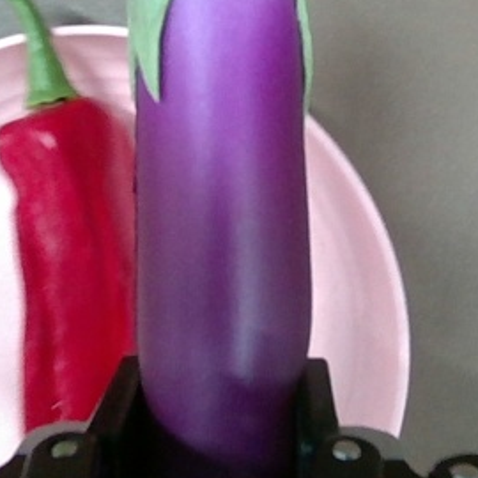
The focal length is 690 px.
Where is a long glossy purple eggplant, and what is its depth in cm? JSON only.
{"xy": [218, 23], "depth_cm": 11.6}
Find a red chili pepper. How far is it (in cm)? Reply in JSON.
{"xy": [66, 156], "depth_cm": 19.7}
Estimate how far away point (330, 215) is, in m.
0.213
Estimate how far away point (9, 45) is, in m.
0.215
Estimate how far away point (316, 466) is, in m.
0.113
